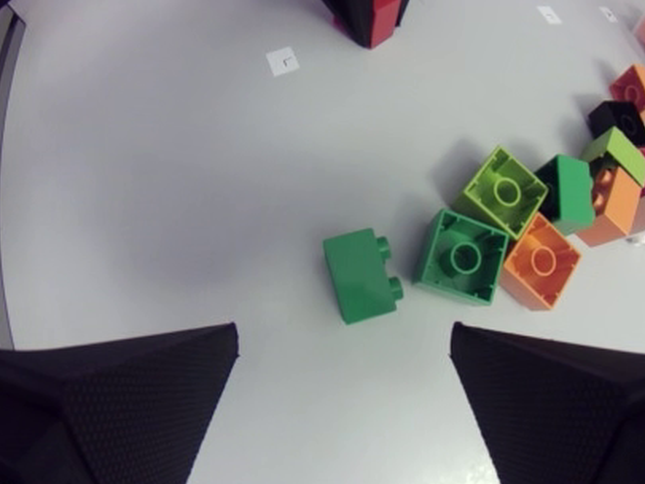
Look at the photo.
(1) is the dark green brick at (363, 274) over 0.35in wide
Solution: Yes
(2) I need the length of the dark green brick at (363, 274). (Unit: inches) Just the number.
Solution: 1.2
(3) How far back from the lens is the green square brick at (462, 255) (inches)? Just the number.
Solution: 5.8
(4) Report the point-to-point distance between the orange brick at (542, 266) and the green square brick at (462, 255). (Unit: inches) Just the number.
Solution: 1.5
(5) need distance the lime brick at (505, 187) to the dark green brick at (363, 274)
(Unit: inches) Just the number.
Solution: 3.1
(6) Estimate the camera's range to the dark green brick at (363, 274). (Unit: inches) Just the number.
Solution: 5.1
